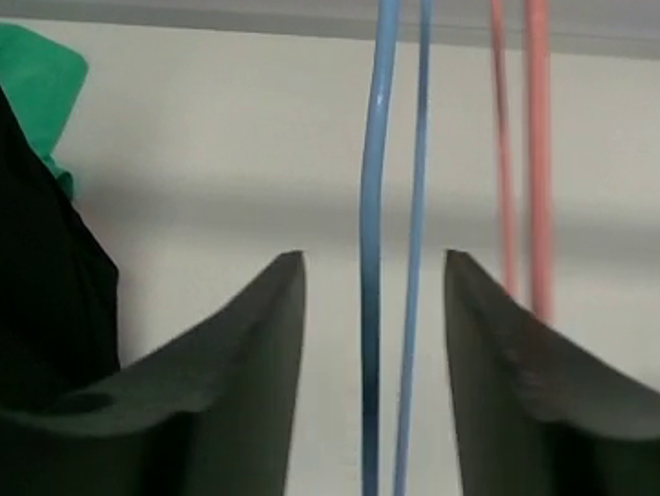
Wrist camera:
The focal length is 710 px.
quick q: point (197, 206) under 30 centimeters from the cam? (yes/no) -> no
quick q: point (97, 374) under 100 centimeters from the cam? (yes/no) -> yes
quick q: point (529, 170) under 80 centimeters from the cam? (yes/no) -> yes
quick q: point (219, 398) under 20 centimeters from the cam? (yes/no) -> yes
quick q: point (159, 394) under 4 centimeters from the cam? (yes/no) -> no
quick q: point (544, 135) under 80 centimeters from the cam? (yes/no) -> yes
